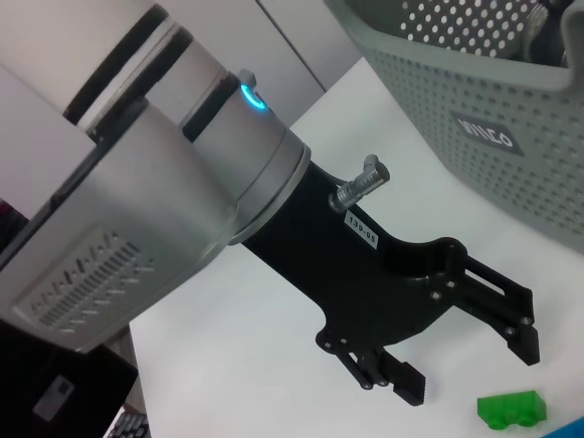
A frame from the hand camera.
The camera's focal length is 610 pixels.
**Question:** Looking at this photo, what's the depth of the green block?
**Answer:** Looking through the camera, the green block is about 30.9 cm away.

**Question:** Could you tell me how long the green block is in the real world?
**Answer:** In real life, the green block is about 3.3 cm long.

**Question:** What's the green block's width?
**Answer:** The green block has a width of 1.6 cm.

